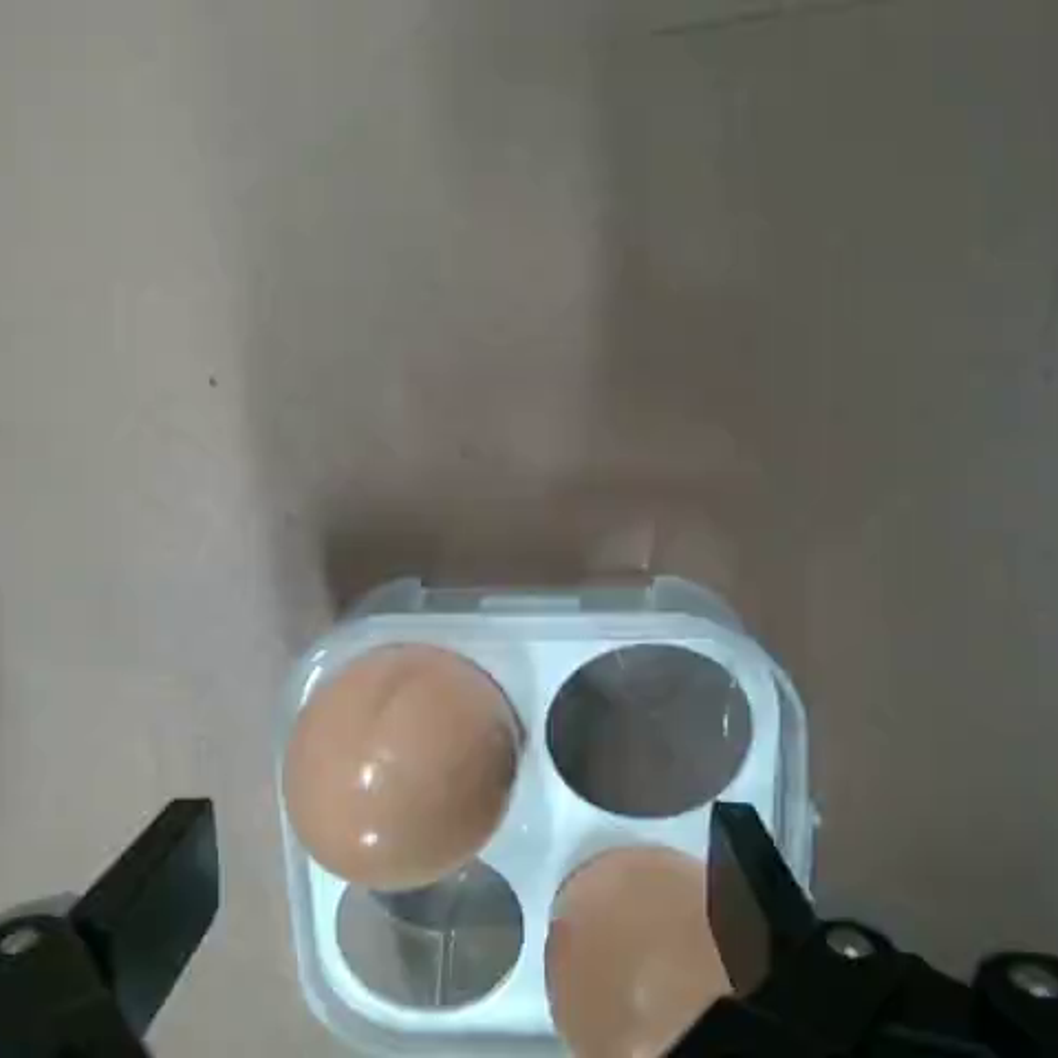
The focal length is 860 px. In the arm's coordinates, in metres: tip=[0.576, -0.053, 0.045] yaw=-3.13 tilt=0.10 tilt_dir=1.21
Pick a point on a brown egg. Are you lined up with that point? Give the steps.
Brown egg: at (404, 748)
Spot straight below the gripper: (467, 818)
Error right in the picture ~ -0.010 m
Error up in the picture ~ 0.016 m
Picture right, in the arm's axes = (cos(yaw), sin(yaw)) = (cos(-3.13), sin(-3.13)) = (-1.000, -0.012)
Picture up, in the arm's axes = (-sin(yaw), cos(yaw)) = (0.012, -1.000)
Move = error right * picture right + error up * picture up = -0.010 * (-1.000, -0.012) + 0.016 * (0.012, -1.000) = (0.010, -0.016) m
Goal = tip + move = (0.576, -0.053) + (0.010, -0.016) = (0.586, -0.069) m
Length of the move = sqrt(0.010**2 + (-0.016)**2) = 0.019 m
Lined up (within 0.02 m)? 0.019 < 0.02, so yes
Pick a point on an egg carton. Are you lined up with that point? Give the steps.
Egg carton: at (428, 970)
Spot straight below the gripper: (467, 818)
Error right in the picture ~ -0.012 m
Error up in the picture ~ -0.050 m
Picture right, in the arm's axes = (cos(yaw), sin(yaw)) = (cos(-3.13), sin(-3.13)) = (-1.000, -0.012)
Picture up, in the arm's axes = (-sin(yaw), cos(yaw)) = (0.012, -1.000)
Move = error right * picture right + error up * picture up = -0.012 * (-1.000, -0.012) + (-0.050) * (0.012, -1.000) = (0.011, 0.050) m
Goal = tip + move = (0.576, -0.053) + (0.011, 0.050) = (0.587, -0.003) m
Length of the move = sqrt(0.011**2 + 0.050**2) = 0.051 m
Lined up (within 0.02 m)? 0.051 >= 0.02, so no
